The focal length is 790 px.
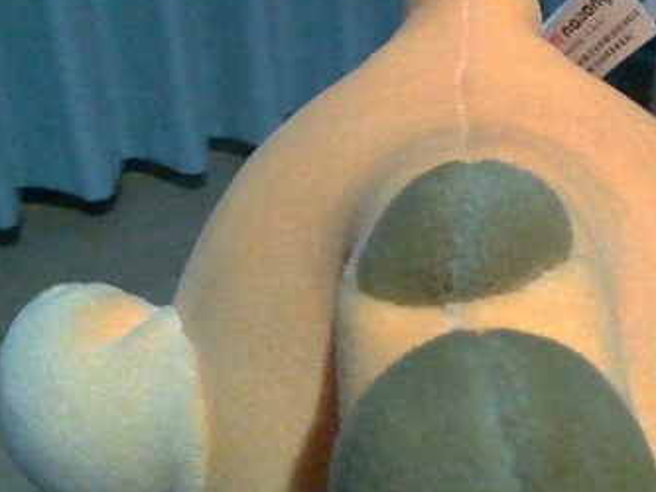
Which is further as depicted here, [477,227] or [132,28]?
[132,28]

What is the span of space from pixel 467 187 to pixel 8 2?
93.7 centimetres

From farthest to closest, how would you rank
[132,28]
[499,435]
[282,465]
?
[132,28], [282,465], [499,435]

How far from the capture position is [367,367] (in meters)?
0.07

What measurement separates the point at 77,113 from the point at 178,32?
6.05 inches

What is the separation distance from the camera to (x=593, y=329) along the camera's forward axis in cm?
7.3

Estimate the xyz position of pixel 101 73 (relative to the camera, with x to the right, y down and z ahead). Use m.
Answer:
(-0.275, -0.212, 0.980)

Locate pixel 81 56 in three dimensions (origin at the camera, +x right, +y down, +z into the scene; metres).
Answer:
(-0.287, -0.224, 0.938)

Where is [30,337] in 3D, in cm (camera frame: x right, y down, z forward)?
(-5.4, 1.7, 15.0)

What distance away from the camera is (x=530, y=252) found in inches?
2.80

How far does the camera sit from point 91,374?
143 millimetres

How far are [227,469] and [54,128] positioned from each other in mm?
915

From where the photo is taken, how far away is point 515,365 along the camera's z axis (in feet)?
0.21

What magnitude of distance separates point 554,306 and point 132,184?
3.645 ft

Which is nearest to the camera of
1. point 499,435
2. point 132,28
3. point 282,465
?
point 499,435

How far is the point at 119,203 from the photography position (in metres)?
1.10

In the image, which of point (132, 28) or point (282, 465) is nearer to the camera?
point (282, 465)

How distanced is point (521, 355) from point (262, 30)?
96.1cm

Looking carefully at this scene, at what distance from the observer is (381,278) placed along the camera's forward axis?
75 mm

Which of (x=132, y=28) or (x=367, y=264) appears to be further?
(x=132, y=28)

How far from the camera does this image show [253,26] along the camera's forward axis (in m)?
0.97

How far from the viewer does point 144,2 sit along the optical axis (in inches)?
37.74
